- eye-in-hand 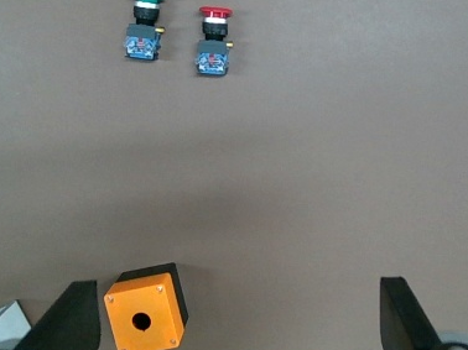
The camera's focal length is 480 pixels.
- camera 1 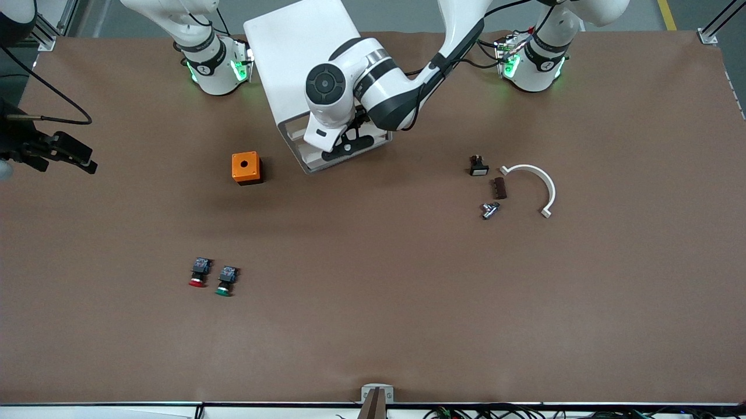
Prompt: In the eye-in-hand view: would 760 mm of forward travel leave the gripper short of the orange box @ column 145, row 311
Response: No

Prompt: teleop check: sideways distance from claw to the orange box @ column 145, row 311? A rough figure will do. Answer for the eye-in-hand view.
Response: 131 mm left, more or less.

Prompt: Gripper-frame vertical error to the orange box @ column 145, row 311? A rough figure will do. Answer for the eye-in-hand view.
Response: Target offset 211 mm down.

